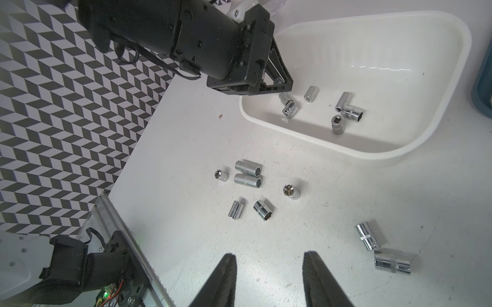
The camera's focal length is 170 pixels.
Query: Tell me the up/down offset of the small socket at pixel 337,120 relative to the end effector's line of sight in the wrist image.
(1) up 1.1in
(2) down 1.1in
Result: 1
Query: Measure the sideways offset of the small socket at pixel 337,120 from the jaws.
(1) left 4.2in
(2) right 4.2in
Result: 2
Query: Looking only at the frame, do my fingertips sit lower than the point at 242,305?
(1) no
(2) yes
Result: 1
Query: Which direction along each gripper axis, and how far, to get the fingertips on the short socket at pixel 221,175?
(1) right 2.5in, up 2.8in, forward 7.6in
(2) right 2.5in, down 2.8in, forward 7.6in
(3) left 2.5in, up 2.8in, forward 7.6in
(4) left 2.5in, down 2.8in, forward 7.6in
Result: 4
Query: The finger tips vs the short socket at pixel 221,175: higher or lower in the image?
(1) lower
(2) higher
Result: 1
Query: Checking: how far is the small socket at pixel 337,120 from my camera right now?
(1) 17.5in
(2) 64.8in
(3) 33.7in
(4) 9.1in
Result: 4
